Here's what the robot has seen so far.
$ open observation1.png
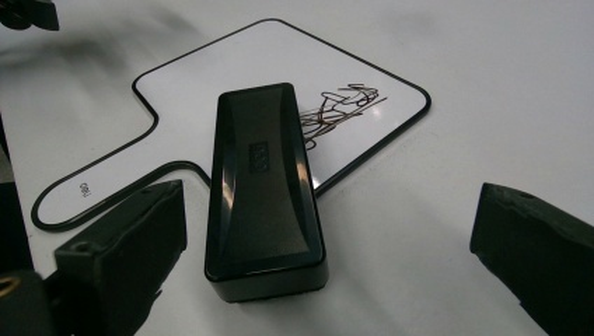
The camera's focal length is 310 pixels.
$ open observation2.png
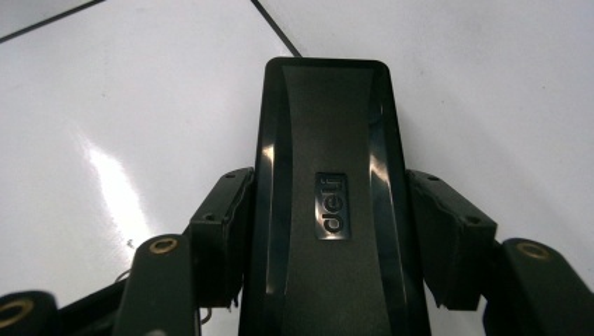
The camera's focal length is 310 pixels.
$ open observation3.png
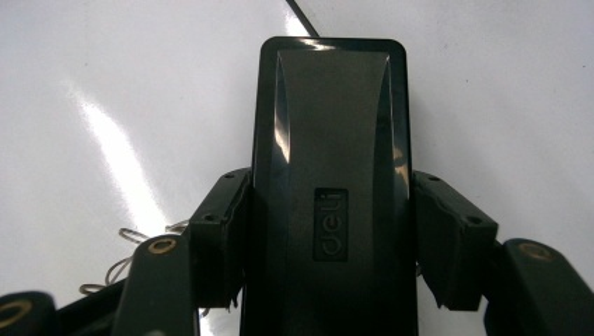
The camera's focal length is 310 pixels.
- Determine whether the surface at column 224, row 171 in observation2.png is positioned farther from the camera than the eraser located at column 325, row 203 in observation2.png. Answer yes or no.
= yes
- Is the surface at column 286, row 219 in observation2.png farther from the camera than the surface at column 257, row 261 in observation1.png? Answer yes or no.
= no
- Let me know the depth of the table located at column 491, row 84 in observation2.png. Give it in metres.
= 0.155
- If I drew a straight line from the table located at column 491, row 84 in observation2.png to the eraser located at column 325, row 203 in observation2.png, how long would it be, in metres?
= 0.130
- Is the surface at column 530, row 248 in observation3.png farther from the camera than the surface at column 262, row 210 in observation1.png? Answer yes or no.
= no
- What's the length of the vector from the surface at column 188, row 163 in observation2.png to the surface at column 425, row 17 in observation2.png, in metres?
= 0.150
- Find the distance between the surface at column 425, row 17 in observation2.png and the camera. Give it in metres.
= 0.170
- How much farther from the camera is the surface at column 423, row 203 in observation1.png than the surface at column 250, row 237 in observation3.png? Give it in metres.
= 0.087
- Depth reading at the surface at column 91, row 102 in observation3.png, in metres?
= 0.129
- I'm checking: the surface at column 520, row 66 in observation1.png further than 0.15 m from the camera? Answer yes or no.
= yes
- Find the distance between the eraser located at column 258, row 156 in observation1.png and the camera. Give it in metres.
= 0.157
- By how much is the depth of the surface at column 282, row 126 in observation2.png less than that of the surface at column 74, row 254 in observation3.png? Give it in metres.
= 0.026
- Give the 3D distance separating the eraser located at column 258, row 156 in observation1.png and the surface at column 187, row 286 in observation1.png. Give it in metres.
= 0.074
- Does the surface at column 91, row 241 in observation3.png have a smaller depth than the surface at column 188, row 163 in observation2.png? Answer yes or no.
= yes
